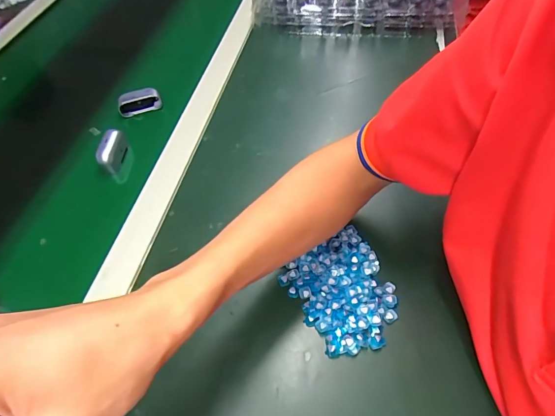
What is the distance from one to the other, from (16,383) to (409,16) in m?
0.67

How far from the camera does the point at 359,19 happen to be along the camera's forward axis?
24.42 inches

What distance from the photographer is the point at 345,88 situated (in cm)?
55.4

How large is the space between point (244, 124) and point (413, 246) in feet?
0.91

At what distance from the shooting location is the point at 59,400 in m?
0.15

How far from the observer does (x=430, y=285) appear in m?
0.36

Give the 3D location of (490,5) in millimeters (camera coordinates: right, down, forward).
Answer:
(131, -125, 229)

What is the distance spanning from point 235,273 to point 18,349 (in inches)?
4.48

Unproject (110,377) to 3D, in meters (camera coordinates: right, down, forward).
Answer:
(-0.075, 0.076, 0.167)

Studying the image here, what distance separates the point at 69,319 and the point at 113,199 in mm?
375

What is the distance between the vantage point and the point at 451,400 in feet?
0.99

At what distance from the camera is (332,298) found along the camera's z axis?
13.83 inches

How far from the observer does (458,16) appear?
0.60 metres

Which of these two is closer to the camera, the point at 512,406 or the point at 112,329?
the point at 112,329

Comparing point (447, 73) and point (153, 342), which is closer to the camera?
point (153, 342)

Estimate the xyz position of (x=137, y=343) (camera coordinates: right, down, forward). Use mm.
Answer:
(-68, 65, 180)

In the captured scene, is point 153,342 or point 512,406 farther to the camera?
point 512,406

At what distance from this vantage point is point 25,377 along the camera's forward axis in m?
0.15

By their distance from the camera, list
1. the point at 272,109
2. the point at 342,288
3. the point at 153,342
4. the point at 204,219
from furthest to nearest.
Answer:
the point at 272,109 → the point at 204,219 → the point at 342,288 → the point at 153,342

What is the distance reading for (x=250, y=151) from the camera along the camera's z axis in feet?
1.59

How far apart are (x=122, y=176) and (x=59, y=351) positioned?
375 mm

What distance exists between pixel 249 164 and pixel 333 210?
0.20 metres

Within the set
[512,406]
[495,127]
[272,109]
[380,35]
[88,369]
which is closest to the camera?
[88,369]
